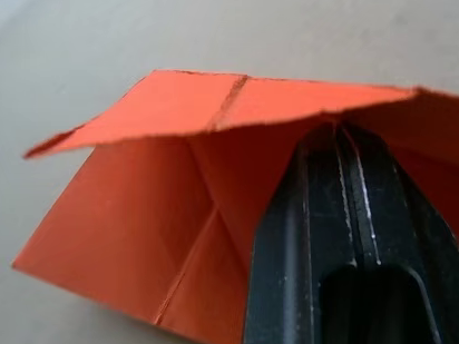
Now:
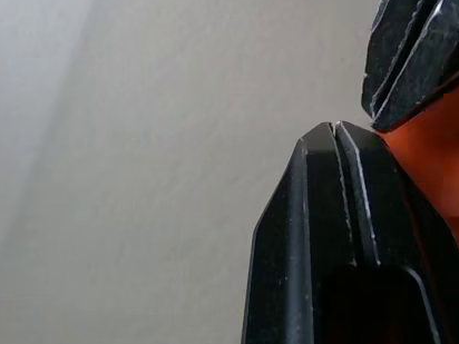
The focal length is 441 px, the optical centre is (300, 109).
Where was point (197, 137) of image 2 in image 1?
[166, 24]
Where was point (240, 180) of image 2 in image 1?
[185, 55]
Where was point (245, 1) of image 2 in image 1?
out of view
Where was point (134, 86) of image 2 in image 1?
out of view
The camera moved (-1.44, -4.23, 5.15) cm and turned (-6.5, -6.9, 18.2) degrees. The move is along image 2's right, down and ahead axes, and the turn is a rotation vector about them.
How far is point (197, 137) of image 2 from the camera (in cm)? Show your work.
Same point in image 1: (166, 24)
Lens distortion: small
Without the rotation = (166, 24) rotated by (6.5, 6.9, -18.2) degrees = (192, 13)
Disparity in y = 13 - 137 = -124 px
Pixels from centre = 13 - 109 = -96 px
Depth = (focal length · move down - pixels from centre · move ahead) / disparity = (441 · (-4.23) - (-96) · 5.15) / (-124) = (-1865.43 - (-494.4)) / (-124) = -1371.03 / (-124) = 11.1 cm
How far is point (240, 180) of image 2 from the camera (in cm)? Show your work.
Same point in image 1: (185, 55)
Lens distortion: small
Without the rotation = (185, 55) rotated by (6.5, 6.9, -18.2) degrees = (219, 36)
Disparity in y = 36 - 180 = -144 px
Pixels from centre = 36 - 109 = -73 px
Depth = (focal length · move down - pixels from centre · move ahead) / disparity = (441 · (-4.23) - (-73) · 5.15) / (-144) = (-1865.43 - (-375.95)) / (-144) = -1489.48 / (-144) = 10.3 cm
